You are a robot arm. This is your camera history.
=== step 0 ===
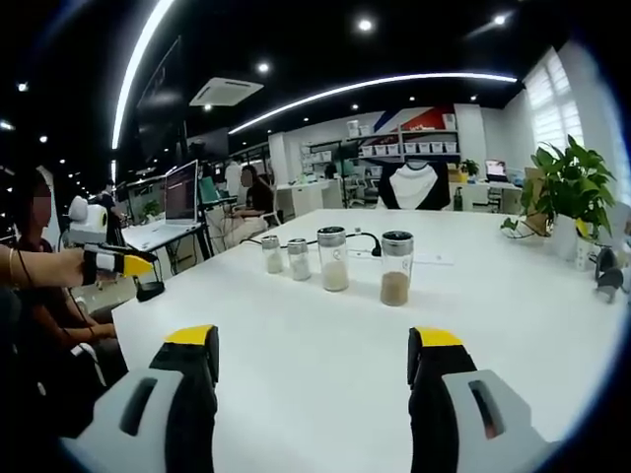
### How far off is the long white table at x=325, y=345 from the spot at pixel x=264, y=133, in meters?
6.81

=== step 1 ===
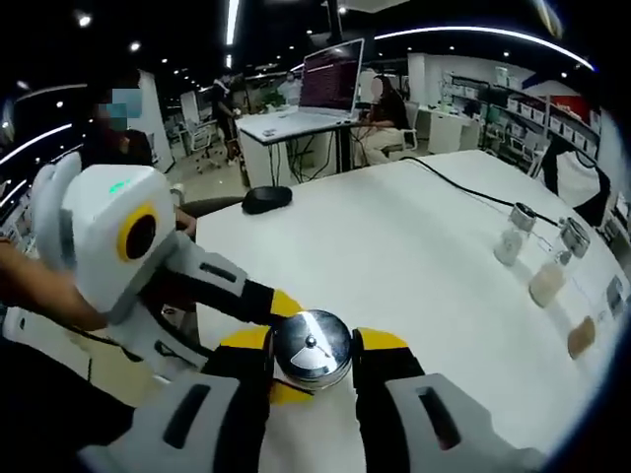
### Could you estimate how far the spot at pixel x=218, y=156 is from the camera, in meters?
3.61

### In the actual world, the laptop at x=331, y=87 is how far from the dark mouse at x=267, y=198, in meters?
0.42

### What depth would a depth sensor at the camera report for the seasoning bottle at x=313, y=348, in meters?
0.10

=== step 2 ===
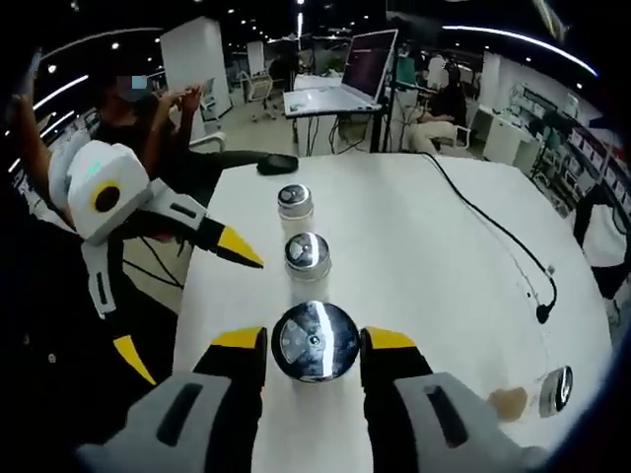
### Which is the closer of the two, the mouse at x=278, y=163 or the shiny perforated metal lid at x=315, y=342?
shiny perforated metal lid

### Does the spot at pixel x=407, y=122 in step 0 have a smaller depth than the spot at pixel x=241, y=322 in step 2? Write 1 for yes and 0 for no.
0

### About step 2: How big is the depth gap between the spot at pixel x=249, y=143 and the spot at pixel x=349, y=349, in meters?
2.42

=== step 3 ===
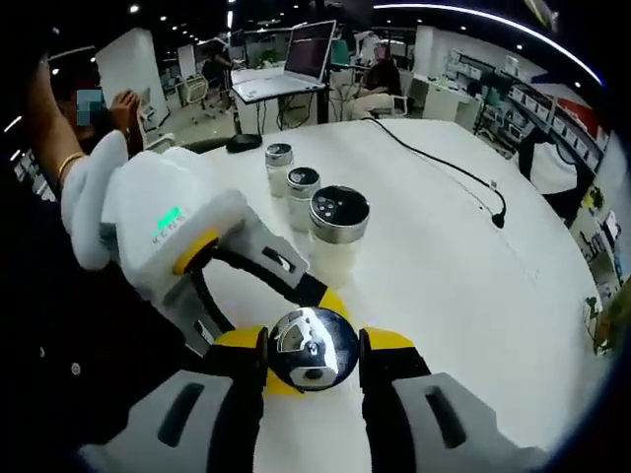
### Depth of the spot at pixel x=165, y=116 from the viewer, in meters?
3.27

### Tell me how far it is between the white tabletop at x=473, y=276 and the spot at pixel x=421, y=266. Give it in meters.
0.11

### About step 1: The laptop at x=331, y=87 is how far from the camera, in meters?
0.50

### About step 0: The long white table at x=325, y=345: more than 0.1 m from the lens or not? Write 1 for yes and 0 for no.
1

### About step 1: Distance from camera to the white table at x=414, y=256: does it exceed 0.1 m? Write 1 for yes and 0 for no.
1

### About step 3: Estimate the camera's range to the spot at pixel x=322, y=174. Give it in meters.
0.42

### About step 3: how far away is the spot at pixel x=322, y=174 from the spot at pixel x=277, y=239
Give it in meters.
0.30

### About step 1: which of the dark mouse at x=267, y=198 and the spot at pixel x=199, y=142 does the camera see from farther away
spot at pixel x=199, y=142

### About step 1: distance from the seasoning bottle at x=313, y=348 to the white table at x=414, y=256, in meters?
0.21

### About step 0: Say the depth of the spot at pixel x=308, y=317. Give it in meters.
0.34

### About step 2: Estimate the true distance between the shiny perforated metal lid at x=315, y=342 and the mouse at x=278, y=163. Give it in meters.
0.43

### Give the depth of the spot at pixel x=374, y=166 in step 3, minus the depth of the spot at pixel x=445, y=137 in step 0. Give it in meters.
-3.21

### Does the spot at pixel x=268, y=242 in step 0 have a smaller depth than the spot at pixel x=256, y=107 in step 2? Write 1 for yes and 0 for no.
1

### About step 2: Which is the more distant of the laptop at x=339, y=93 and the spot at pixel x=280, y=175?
laptop at x=339, y=93

